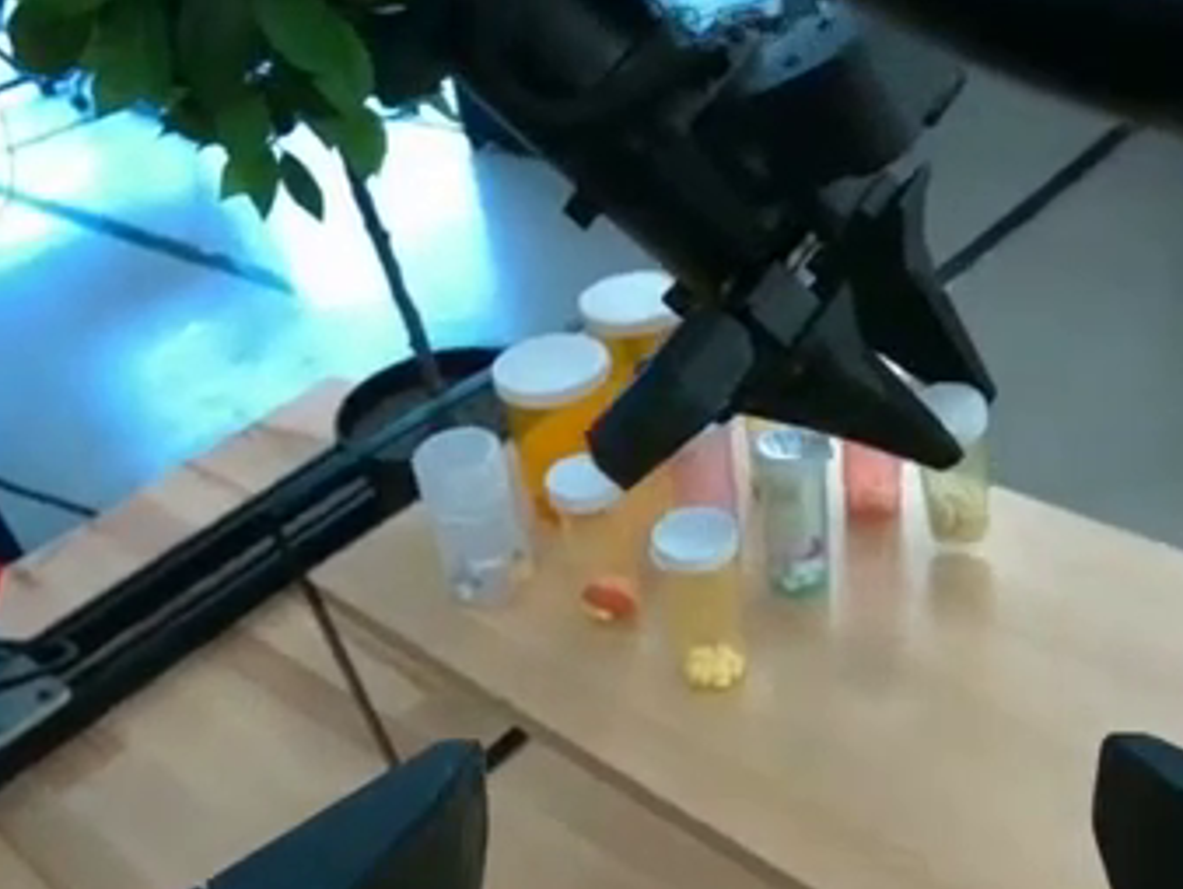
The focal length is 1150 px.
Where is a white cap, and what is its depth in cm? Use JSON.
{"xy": [551, 369], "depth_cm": 43.1}
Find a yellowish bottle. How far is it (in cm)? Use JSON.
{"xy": [698, 537], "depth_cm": 35.2}
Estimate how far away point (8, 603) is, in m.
0.700
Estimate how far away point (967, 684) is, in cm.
37.5
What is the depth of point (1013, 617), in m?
0.396
